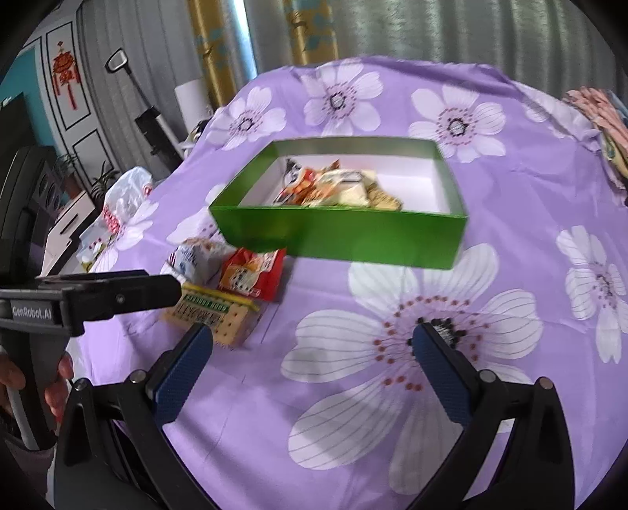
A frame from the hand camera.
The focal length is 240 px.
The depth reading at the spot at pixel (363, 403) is 0.152 m.
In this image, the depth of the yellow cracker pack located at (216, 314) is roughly 0.211 m.
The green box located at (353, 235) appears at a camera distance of 0.227 m.
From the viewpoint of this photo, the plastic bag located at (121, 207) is 0.623 m away.
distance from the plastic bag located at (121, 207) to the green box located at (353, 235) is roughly 0.825 m
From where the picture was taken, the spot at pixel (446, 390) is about 0.070 m away.
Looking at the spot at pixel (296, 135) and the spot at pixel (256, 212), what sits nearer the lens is the spot at pixel (256, 212).
